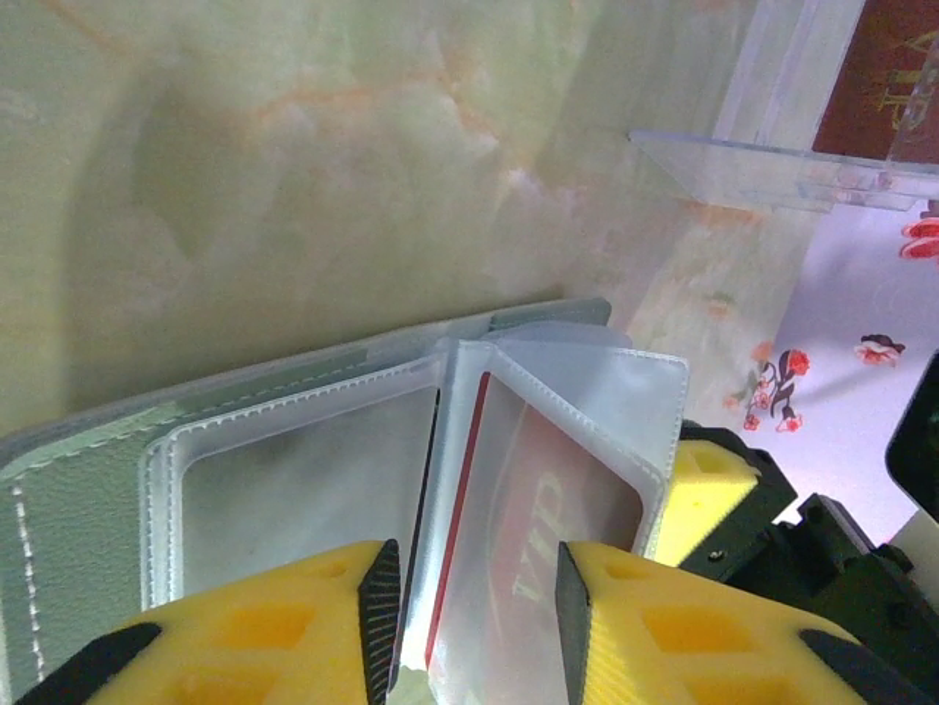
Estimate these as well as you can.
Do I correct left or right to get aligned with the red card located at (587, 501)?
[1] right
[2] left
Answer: 1
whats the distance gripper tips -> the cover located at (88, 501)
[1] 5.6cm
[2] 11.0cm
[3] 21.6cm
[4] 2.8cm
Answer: 1
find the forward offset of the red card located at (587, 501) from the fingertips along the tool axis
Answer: 1.7cm
